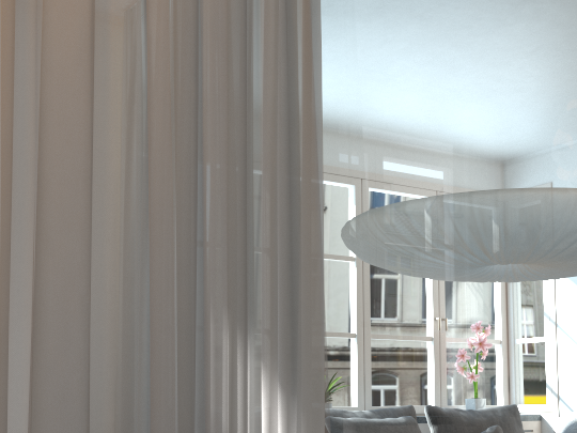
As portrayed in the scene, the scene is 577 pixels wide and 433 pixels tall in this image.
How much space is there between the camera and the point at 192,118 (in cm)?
163

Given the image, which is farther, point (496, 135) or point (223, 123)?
point (496, 135)

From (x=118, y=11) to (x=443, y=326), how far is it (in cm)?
140

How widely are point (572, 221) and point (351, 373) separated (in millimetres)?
1002

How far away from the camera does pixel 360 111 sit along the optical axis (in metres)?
3.13

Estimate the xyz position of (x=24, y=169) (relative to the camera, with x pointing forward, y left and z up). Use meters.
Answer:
(1.55, 0.42, 0.07)

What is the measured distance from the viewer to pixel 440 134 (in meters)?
2.77

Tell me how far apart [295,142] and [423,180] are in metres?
1.07

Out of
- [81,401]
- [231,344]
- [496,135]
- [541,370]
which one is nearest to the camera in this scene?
[81,401]

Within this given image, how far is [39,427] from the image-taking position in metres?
1.41

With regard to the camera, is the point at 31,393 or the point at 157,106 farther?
the point at 157,106

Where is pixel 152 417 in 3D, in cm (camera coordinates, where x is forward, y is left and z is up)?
(151, 22, -32)

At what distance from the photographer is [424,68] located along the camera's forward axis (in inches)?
113

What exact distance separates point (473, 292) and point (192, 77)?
48.0 inches

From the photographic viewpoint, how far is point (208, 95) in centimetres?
167

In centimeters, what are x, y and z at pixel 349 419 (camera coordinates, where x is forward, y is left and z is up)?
(299, -20, -65)

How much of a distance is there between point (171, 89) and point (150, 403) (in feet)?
1.72

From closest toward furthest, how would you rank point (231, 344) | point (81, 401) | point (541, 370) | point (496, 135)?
point (81, 401) → point (231, 344) → point (541, 370) → point (496, 135)

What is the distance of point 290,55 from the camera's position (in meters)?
1.84

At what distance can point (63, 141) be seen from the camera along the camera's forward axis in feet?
4.93

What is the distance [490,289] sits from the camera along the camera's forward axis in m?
2.51

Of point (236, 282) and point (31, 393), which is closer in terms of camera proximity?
point (31, 393)

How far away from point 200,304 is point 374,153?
57.9 inches
